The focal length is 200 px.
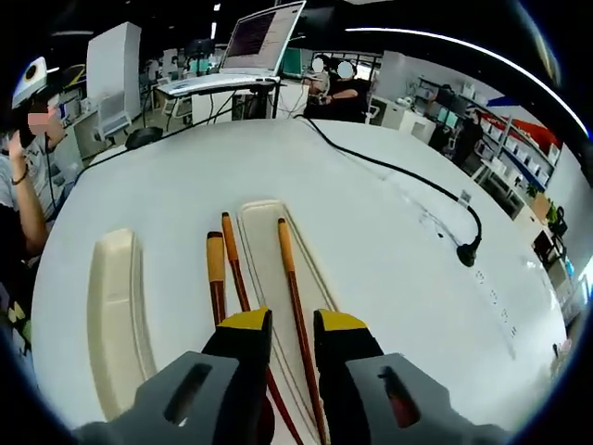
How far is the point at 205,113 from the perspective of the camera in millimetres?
1515

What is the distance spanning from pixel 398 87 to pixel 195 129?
556.1 cm

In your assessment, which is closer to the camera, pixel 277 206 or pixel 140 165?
pixel 277 206

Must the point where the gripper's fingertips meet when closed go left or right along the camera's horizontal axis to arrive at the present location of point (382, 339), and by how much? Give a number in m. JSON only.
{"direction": "right", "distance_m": 0.059}

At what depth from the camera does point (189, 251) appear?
6.32 inches

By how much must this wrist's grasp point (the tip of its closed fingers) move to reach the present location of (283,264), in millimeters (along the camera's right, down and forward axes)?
(-20, -18, 39)

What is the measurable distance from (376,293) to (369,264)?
0.032 meters

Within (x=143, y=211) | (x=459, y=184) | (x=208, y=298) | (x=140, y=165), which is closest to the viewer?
(x=208, y=298)

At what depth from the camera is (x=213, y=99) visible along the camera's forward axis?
1438 millimetres

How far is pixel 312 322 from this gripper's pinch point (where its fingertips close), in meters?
0.020

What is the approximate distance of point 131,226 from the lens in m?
0.166

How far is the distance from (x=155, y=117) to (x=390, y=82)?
5.693m

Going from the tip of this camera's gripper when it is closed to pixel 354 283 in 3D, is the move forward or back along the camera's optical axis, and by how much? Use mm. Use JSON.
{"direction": "forward", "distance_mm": 34}

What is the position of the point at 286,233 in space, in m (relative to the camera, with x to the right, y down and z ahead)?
(-0.007, 0.011, 0.187)

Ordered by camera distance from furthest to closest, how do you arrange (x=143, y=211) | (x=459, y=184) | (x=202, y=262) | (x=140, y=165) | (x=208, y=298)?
(x=459, y=184), (x=140, y=165), (x=143, y=211), (x=202, y=262), (x=208, y=298)

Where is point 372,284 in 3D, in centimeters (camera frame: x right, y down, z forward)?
(7.2, 5.7, 16.2)

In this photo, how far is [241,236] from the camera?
0.183 m

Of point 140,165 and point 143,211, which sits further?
point 140,165

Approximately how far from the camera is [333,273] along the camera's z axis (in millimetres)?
167

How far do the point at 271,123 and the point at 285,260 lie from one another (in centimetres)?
40.6

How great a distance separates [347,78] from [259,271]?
254.9 centimetres

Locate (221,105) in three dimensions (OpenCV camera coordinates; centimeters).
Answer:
(-67.5, -109.2, 151.0)

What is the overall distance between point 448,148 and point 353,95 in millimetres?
2426

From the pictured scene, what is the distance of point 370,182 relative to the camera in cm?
29.6

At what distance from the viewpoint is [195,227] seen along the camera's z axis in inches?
7.18

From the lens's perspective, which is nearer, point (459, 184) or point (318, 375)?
point (318, 375)

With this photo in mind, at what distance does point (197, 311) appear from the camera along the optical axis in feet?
0.407
